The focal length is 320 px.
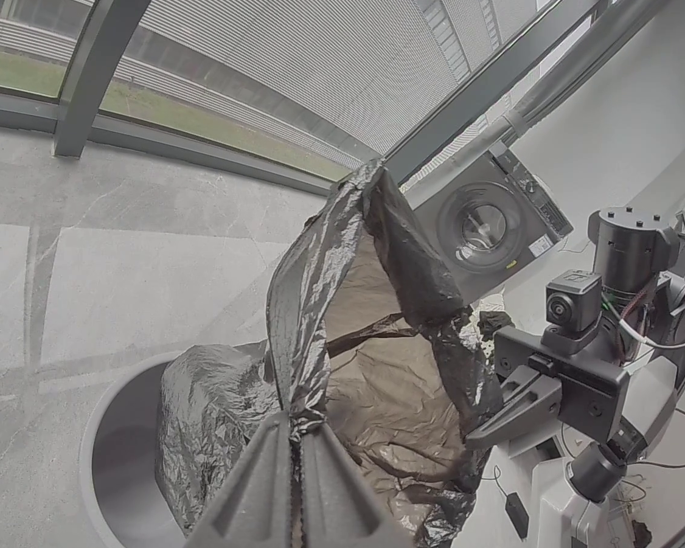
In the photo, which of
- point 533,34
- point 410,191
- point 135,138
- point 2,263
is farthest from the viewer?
point 410,191

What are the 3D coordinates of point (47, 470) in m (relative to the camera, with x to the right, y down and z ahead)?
(-0.373, 0.273, 0.262)

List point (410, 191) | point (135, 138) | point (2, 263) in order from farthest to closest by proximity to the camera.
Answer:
point (410, 191) > point (135, 138) > point (2, 263)

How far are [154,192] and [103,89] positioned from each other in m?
0.287

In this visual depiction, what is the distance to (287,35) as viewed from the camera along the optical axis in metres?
0.732

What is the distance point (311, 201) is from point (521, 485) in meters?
1.709

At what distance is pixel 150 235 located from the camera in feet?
2.015

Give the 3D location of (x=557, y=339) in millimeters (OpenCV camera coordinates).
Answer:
(146, 45, 194)

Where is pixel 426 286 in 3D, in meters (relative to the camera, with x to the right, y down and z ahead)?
(0.044, 0.007, 0.165)

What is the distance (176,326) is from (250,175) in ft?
2.369

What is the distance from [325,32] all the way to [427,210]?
110.6cm

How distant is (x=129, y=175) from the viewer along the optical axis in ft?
2.132

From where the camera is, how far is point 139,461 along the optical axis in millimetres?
258

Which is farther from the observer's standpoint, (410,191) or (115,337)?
(410,191)

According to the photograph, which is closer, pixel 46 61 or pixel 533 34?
pixel 46 61

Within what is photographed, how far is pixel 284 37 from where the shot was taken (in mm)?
734

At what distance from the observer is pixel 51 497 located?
0.812ft

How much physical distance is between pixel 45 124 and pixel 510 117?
2.046 m

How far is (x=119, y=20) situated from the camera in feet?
1.233

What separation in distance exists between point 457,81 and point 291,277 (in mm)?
1644

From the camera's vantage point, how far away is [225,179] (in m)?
0.966

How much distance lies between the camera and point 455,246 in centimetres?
162.6

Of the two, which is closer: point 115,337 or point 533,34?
point 115,337
